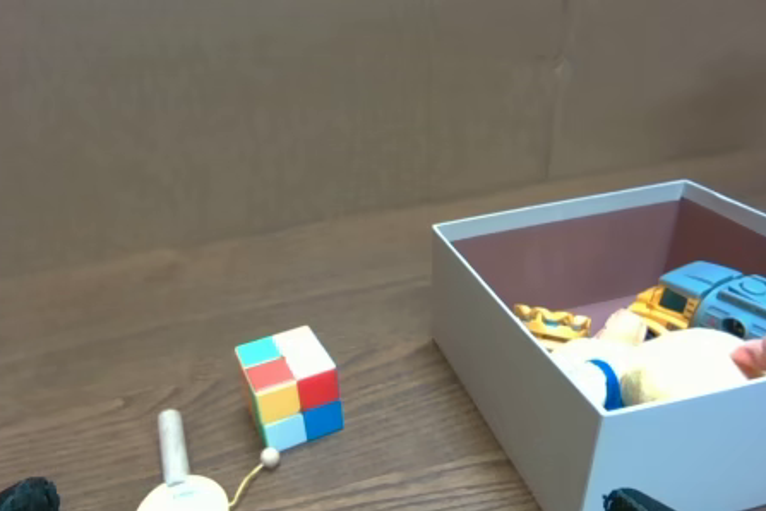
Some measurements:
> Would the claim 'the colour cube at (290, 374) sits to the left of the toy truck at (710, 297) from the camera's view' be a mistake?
no
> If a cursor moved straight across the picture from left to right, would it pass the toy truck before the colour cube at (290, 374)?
no
